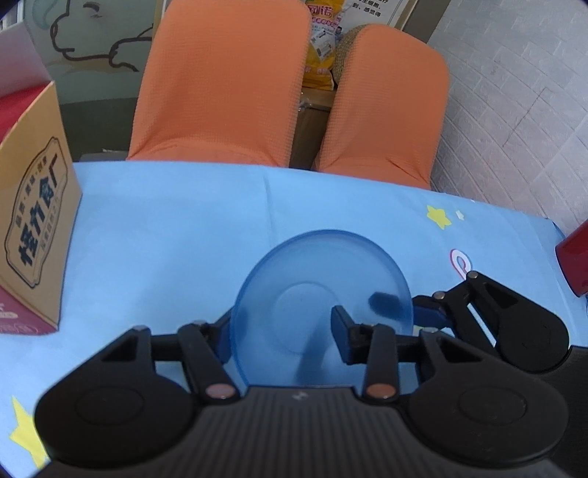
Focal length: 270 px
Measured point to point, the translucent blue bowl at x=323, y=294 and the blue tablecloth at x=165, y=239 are 12 cm apart.
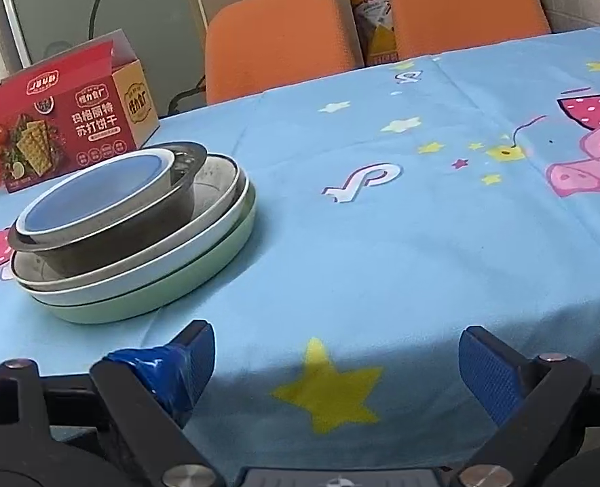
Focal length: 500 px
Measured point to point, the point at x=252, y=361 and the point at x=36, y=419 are 16 cm apart.
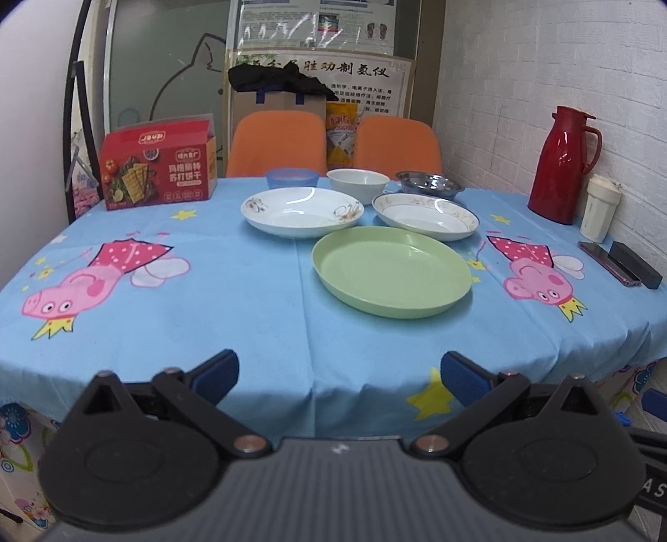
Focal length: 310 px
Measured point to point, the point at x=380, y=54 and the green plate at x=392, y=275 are 146 cm apart.
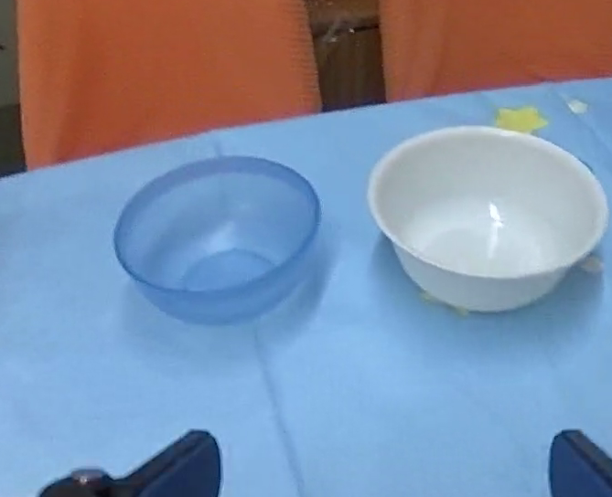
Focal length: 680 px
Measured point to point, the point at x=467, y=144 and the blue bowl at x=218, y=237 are 15 cm apart.
